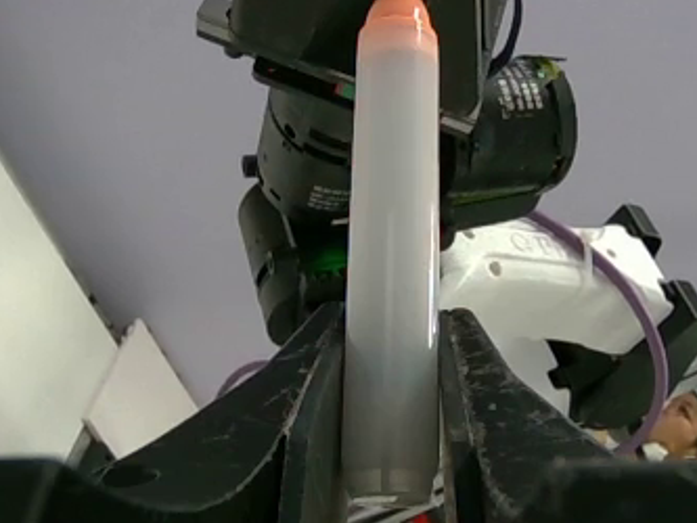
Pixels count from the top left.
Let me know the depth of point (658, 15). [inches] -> The depth is 28.2 inches.
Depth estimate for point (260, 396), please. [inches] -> About 4.0 inches.
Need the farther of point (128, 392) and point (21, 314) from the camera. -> The more distant is point (128, 392).
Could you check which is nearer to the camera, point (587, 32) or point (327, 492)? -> Point (327, 492) is the nearer one.
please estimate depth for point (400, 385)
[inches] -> It's about 4.7 inches away.
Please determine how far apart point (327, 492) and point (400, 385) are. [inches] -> About 1.8 inches apart.
